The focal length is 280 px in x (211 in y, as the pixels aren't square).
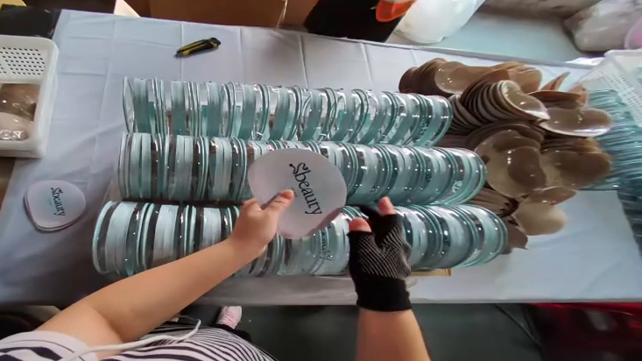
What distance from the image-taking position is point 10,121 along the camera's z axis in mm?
449

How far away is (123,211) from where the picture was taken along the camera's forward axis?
33.7 cm

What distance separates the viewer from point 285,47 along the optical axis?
1.079 meters

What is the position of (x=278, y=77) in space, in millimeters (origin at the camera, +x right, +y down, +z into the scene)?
(-144, -430, 998)

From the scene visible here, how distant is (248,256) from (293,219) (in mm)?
92

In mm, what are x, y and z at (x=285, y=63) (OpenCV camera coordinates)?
(-128, -504, 1049)

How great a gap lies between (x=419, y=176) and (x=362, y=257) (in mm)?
340

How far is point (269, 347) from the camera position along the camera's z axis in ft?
3.878

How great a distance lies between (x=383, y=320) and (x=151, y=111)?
0.540 metres

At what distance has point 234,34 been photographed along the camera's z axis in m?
1.015

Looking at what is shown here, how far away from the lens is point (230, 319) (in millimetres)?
1063

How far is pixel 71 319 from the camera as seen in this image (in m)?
0.176

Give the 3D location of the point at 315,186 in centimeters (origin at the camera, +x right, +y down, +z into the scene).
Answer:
(-0.8, 1.2, 39.9)

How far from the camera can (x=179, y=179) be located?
41.8cm

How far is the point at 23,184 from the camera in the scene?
47.1 centimetres
